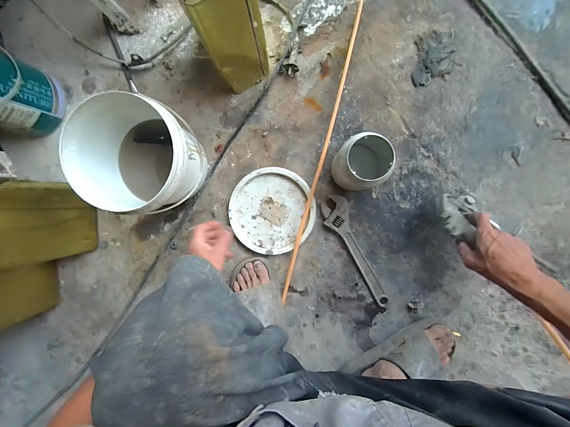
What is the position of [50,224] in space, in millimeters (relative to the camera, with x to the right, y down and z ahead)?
(-500, 23, 511)

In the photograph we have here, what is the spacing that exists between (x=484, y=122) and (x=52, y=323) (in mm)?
1169

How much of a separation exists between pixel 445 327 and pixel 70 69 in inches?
41.49

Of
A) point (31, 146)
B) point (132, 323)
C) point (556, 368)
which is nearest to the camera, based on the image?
point (132, 323)

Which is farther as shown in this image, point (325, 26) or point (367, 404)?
point (325, 26)

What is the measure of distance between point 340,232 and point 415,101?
0.342 meters

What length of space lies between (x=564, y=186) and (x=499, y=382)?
46.4cm

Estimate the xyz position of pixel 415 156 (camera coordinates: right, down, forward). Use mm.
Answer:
(297, -130, 546)

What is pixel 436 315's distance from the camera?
21.67 inches

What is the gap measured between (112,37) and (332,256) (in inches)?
28.67

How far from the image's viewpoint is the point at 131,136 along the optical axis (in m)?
0.516

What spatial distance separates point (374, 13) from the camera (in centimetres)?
54.5

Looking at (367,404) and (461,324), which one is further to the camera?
(461,324)

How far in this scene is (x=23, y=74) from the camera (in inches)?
19.57

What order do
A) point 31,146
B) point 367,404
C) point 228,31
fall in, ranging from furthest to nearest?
point 31,146
point 228,31
point 367,404

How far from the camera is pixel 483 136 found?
534mm

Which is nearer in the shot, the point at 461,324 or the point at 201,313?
the point at 201,313

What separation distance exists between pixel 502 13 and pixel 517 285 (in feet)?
1.935

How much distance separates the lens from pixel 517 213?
0.532 metres

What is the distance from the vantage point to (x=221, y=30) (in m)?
0.368

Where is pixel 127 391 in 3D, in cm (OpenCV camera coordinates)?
(-10.3, 11.7, 15.7)

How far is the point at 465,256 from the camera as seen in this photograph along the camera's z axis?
44.4 centimetres

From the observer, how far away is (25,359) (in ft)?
2.178
